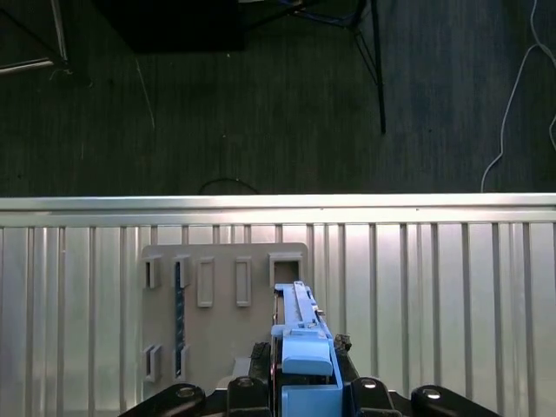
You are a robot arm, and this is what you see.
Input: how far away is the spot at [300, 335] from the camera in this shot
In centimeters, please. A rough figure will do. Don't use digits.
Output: Fourteen centimetres.
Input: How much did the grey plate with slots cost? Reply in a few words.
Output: Can't tell from the photo.
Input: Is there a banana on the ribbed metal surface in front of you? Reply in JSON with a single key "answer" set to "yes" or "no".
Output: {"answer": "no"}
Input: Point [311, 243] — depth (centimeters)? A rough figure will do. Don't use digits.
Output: Forty-three centimetres.
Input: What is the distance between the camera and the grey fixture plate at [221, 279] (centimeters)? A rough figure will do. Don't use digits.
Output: Forty-two centimetres.
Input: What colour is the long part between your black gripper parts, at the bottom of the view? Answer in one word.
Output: Blue
